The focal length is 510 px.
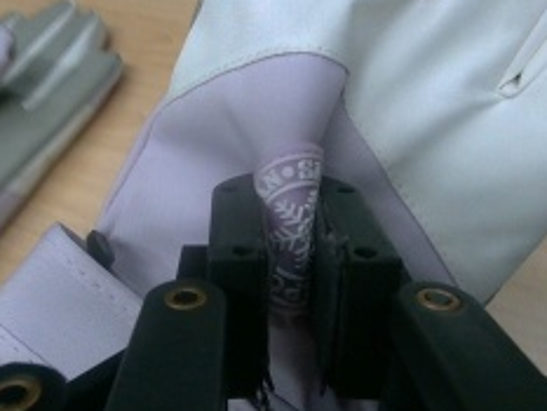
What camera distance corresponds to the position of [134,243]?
0.462 ft

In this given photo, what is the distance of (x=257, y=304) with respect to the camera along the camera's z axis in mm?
78

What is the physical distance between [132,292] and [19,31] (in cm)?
24.9

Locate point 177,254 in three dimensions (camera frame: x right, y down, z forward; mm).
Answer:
(-26, 13, 133)

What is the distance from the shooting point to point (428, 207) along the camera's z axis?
0.357 ft

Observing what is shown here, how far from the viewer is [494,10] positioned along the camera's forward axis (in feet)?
0.340

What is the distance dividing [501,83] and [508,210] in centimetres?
2.5

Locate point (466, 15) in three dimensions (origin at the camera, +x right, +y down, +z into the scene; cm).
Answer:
(3.8, -3.8, 10.3)

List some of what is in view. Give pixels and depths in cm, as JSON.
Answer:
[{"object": "glove", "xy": [437, 57], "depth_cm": 10.4}]

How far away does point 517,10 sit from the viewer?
104 millimetres

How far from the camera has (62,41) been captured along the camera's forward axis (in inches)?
11.66

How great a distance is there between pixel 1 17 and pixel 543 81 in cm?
33.2

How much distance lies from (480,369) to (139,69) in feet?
0.938

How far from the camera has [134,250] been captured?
140mm

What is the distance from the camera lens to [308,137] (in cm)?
9.8

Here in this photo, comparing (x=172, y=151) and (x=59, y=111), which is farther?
(x=59, y=111)

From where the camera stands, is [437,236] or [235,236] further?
[437,236]

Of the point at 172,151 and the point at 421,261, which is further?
the point at 172,151
